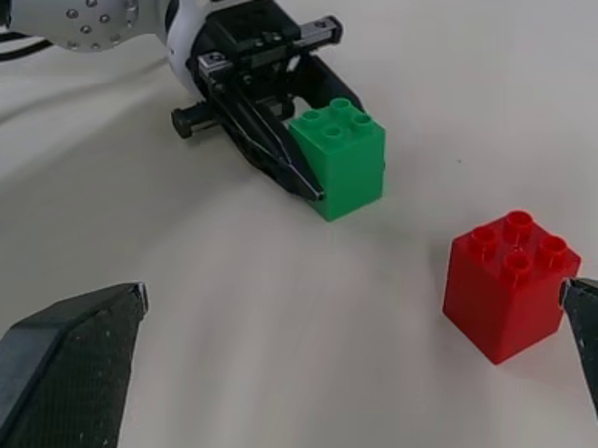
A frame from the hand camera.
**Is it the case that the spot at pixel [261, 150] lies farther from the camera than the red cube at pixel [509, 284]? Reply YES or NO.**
YES

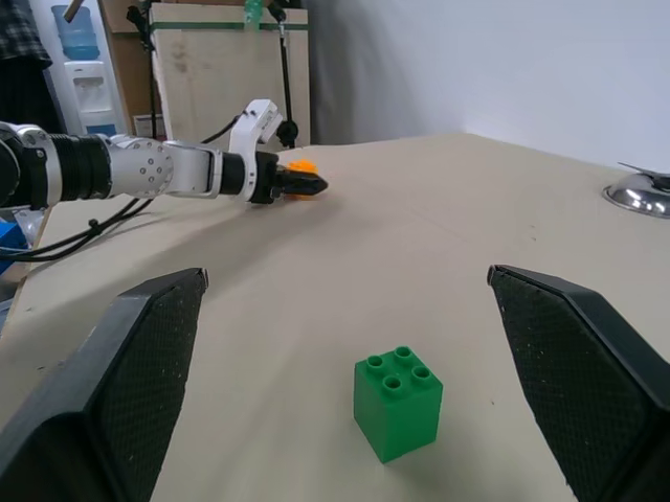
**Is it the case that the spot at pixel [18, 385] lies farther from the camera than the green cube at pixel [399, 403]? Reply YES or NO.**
YES

